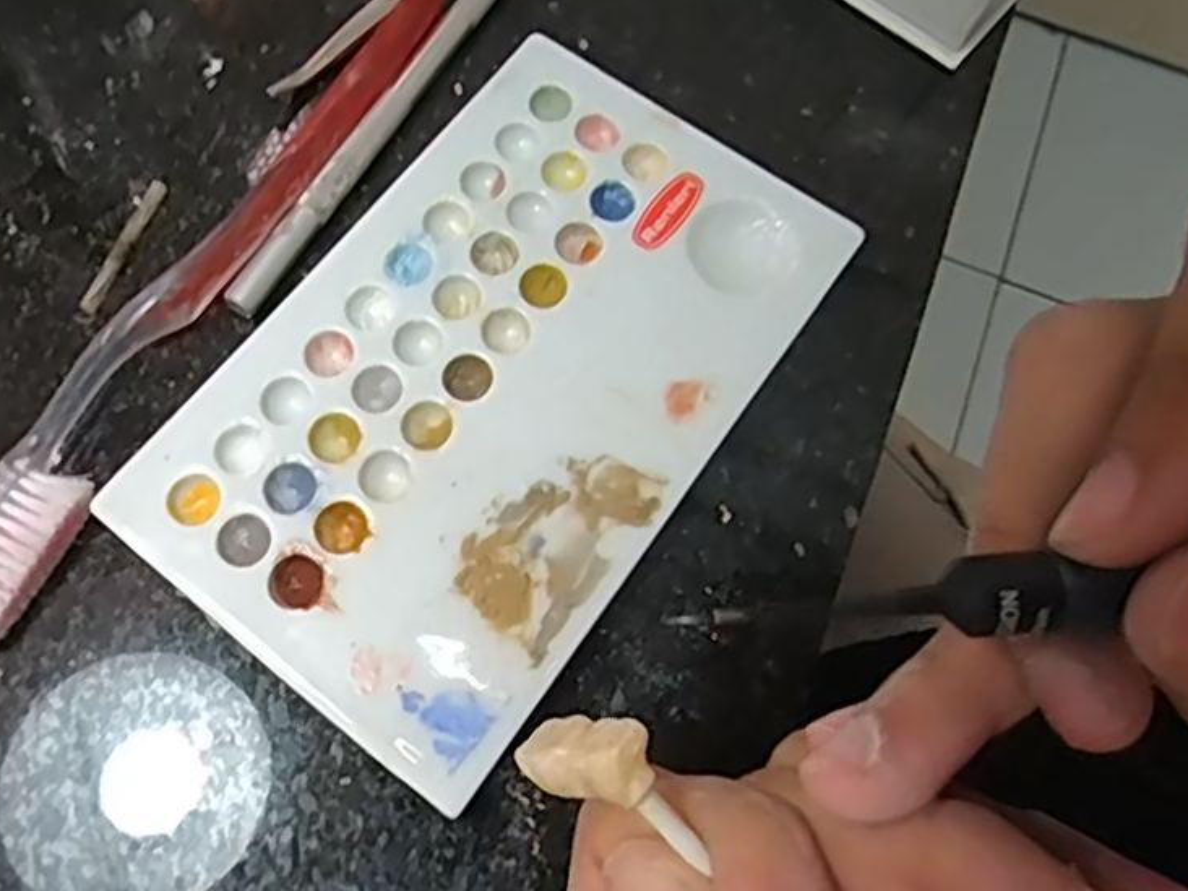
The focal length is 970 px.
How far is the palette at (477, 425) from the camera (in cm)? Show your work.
Edge pixels: (700, 129), (274, 678)
Physical size ≈ 15.0 cm
Size in the image = √((700 - 274)² + (678 - 129)²) = 695 px
Depth = focal length · physical size / size in the image = 970 · 15.0 / 695 = 20.9 cm
